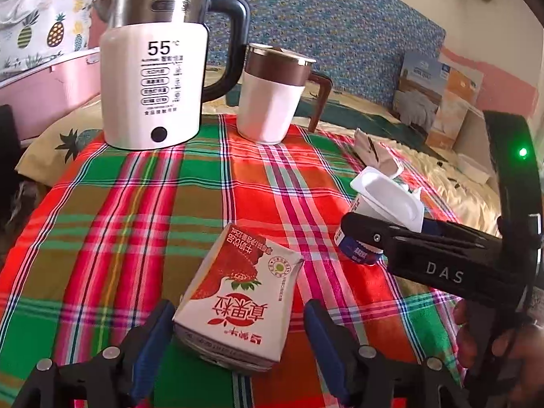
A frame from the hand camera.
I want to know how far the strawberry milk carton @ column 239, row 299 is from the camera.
Around 11.4 centimeters.
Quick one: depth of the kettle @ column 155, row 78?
Around 21.7 centimeters.
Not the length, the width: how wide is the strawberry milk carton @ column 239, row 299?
Around 5.0 centimeters.
